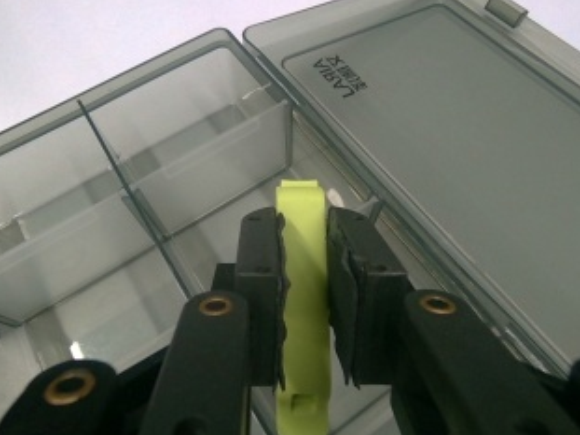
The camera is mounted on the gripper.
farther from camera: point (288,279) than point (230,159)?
nope
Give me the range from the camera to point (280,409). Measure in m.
about 0.084 m
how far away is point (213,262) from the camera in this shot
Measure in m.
about 0.160 m
